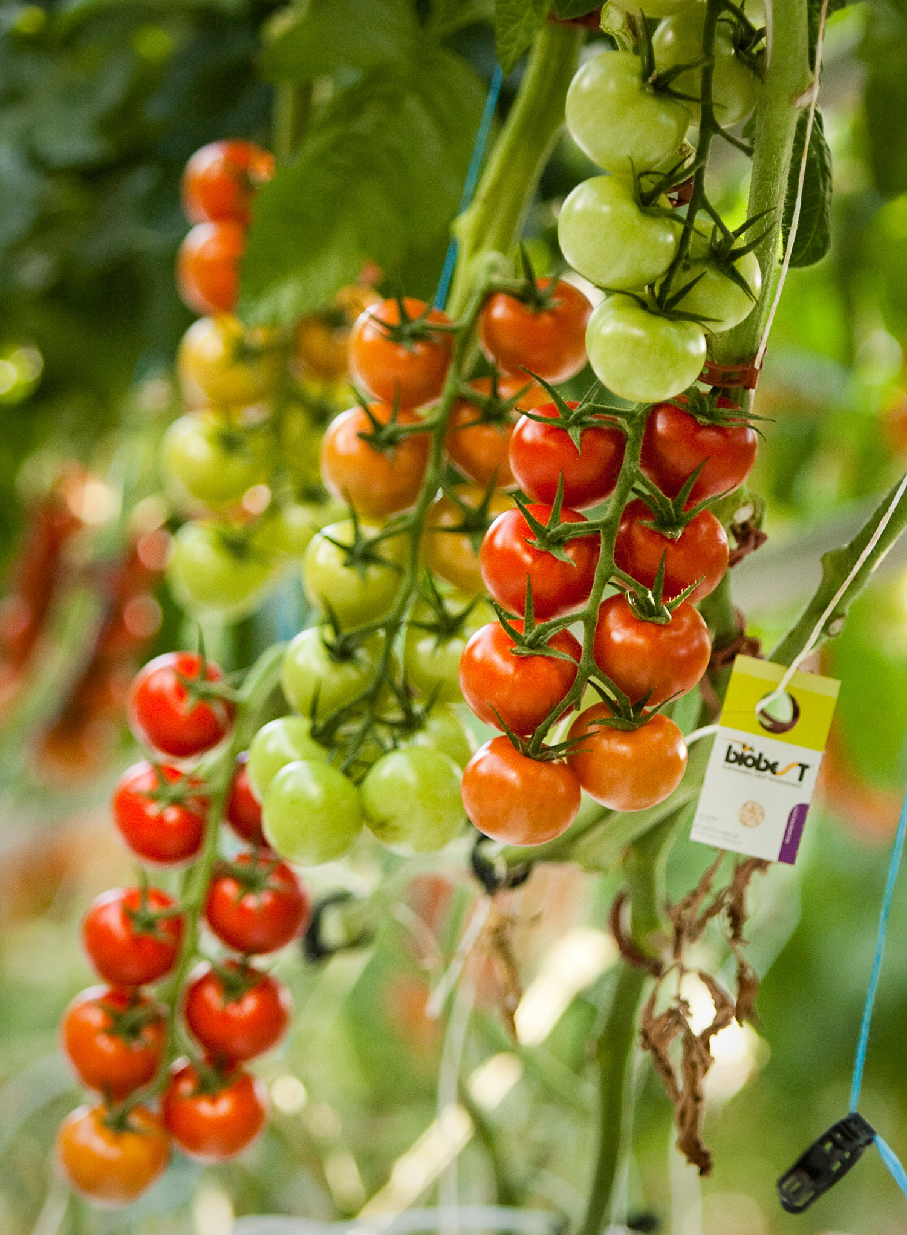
| longest side of the hanging tag | 6.7 cm. |
| the black plastic clip at pixel (825, 1162) measured length | 4.3 cm. |
| the hanging tag span across | 3.8 cm. |
| the green tomato at pixel (622, 115) breadth | 4.1 cm. |
| the black plastic clip at pixel (825, 1162)_width | 1.5 cm. |
| the black plastic clip at pixel (825, 1162) distance to camera | 56.0 cm. |
| the tomato at pixel (695, 449) aperture needed | 3.7 cm. |
